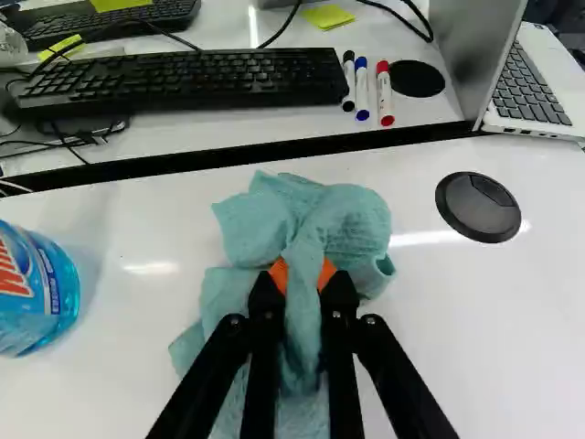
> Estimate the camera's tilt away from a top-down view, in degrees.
26°
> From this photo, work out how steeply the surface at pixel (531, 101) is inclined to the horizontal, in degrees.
2°
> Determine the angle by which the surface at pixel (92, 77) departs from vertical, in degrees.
83°
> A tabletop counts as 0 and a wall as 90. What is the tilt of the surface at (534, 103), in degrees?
2°
